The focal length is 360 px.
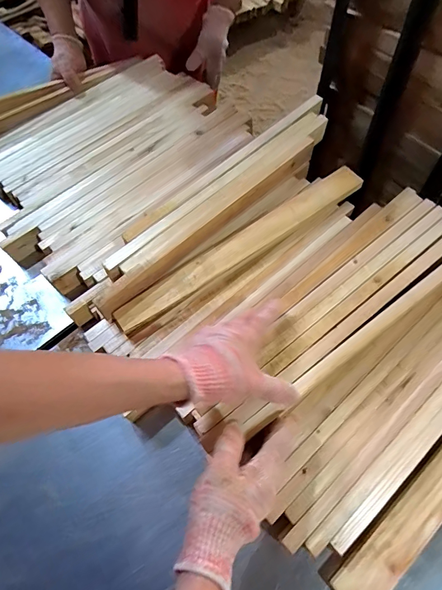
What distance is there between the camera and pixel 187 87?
0.851 meters

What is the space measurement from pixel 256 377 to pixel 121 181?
1.632 feet

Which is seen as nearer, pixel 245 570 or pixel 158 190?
pixel 245 570

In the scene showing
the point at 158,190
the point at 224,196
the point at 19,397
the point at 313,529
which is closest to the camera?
the point at 19,397

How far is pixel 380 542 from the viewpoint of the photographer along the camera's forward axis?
17.35 inches

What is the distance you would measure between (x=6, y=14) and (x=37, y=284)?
5.552 feet

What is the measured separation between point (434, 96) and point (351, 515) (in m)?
0.950

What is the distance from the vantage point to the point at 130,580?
45.0 centimetres

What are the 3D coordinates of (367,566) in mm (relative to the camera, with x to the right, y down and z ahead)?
(177, 326, 431)

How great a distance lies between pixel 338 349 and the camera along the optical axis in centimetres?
48.5

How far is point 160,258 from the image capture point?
571 mm

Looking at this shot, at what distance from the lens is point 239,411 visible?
0.453 m

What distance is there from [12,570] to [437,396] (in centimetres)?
60.8

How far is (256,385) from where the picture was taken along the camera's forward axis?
405mm

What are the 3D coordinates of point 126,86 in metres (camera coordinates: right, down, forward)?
(-0.223, -0.493, 0.850)

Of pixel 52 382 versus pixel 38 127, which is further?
pixel 38 127

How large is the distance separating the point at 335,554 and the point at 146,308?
0.417m

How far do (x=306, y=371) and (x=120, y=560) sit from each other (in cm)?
34.2

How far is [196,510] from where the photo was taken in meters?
0.351

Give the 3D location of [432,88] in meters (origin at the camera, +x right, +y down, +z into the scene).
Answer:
(0.514, -0.502, 0.871)

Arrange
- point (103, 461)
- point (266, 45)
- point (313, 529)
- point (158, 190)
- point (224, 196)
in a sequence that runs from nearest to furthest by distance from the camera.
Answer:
point (313, 529) < point (103, 461) < point (224, 196) < point (158, 190) < point (266, 45)

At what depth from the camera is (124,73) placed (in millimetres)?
889

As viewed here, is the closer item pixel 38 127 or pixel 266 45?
pixel 38 127
